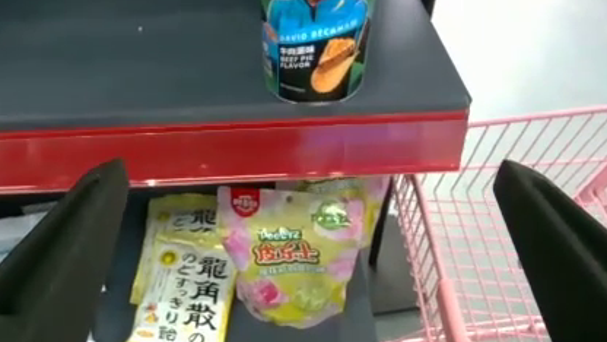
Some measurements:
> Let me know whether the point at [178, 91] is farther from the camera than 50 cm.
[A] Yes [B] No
B
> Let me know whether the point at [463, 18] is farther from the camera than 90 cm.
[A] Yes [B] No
A
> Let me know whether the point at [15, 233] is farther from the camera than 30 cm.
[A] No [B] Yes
B
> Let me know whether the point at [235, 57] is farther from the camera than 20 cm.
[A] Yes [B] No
A
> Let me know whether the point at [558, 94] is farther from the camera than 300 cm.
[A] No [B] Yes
A
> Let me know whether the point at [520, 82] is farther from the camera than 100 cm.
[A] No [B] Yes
B
